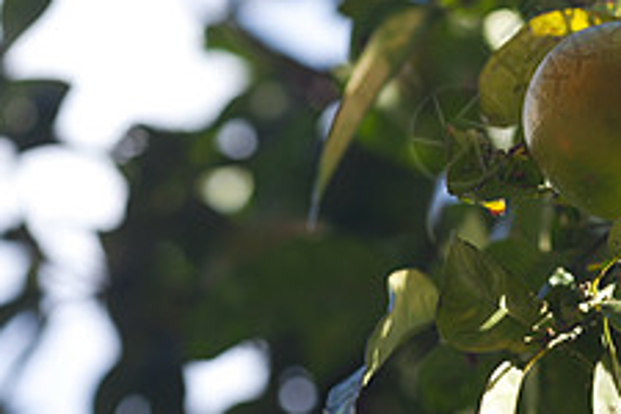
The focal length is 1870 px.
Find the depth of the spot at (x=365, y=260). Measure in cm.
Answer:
87.1 centimeters.
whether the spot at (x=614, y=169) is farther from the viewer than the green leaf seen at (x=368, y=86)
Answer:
No.
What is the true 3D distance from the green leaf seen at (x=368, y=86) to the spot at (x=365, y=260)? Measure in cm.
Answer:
15.9 centimeters.
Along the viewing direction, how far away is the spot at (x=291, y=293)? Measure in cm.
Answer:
87.5 centimeters.
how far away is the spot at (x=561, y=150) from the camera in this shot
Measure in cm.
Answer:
61.9 centimeters.
